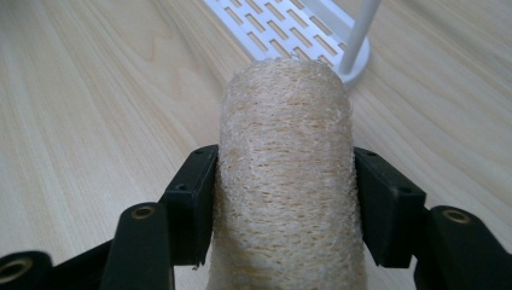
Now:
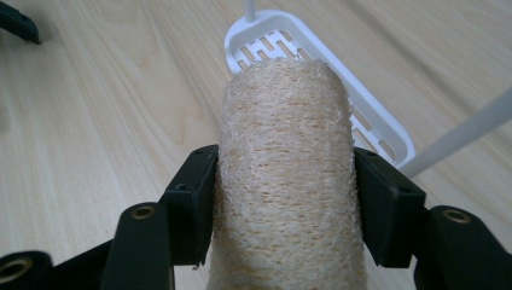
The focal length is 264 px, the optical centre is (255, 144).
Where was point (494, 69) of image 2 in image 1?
out of view
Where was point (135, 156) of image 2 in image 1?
[108, 75]
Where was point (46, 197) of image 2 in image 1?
[23, 116]
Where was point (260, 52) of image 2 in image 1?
out of view
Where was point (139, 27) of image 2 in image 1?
out of view
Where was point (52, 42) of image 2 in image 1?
out of view
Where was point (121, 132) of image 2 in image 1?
[93, 55]
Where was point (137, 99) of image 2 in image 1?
[107, 26]
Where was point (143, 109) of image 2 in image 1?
[113, 34]
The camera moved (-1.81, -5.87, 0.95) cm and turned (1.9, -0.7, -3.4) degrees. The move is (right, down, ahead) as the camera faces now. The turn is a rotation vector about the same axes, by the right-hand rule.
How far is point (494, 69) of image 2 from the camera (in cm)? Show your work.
In image 1: out of view, so can't triangulate
Estimated depth ≈ 19.9 cm
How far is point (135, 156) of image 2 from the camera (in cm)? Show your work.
In image 1: (108, 75)
Lens distortion: small
With the camera's turn undone = (108, 75) rotated by (-1.9, 0.7, 3.4) degrees = (117, 76)
Disparity in y = 76 - 156 = -80 px
Pixels from centre = 76 - 144 = -68 px
Depth = (focal length · move down - pixels from centre · move ahead) / disparity = (264 · (-5.87) - (-68) · 0.95) / (-80) = (-1549.68 - (-64.6)) / (-80) = -1485.08 / (-80) = 18.6 cm
